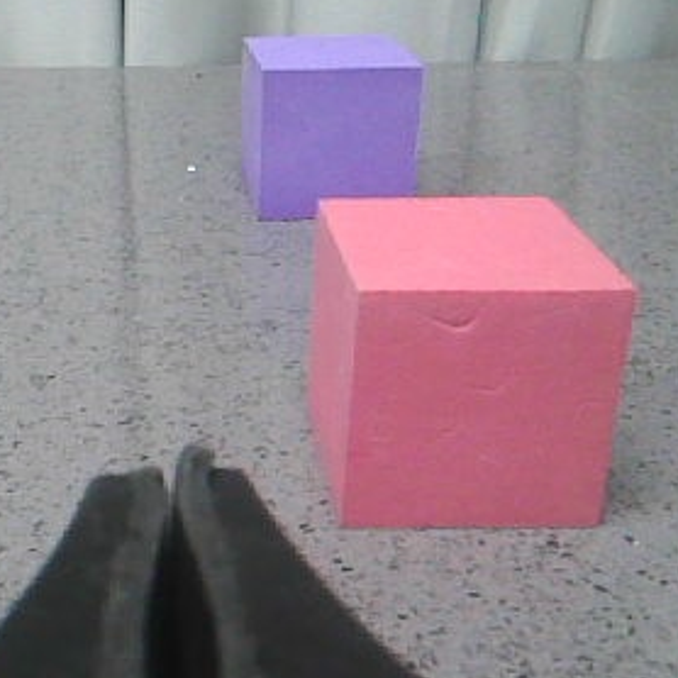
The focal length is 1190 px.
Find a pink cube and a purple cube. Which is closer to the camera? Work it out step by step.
Pink cube: pixel (469, 328), depth ≈ 25.3 cm
Purple cube: pixel (328, 106), depth ≈ 44.7 cm
Depths: 25.3 < 44.7
Closer to the camera: pink cube
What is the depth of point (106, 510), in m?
0.108
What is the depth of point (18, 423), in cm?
31.9
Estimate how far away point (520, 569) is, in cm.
26.0
